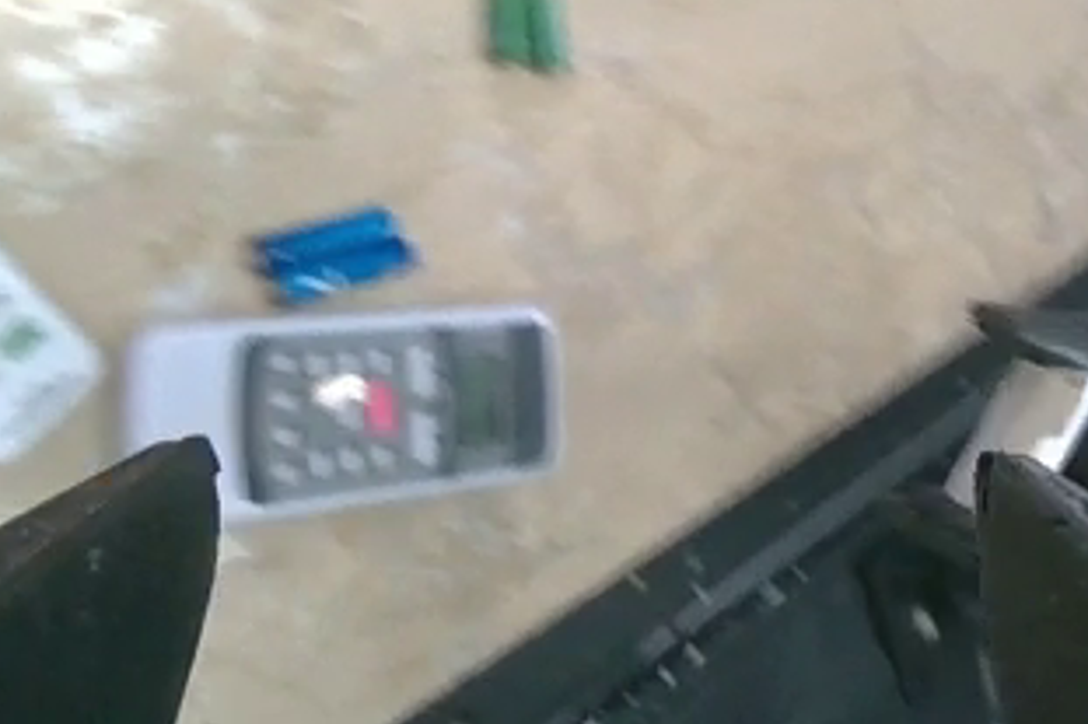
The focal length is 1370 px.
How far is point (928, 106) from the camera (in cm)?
58.7
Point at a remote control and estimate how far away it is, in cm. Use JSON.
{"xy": [330, 410], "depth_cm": 37.1}
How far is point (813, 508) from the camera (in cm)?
52.0
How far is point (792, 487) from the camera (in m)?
0.516
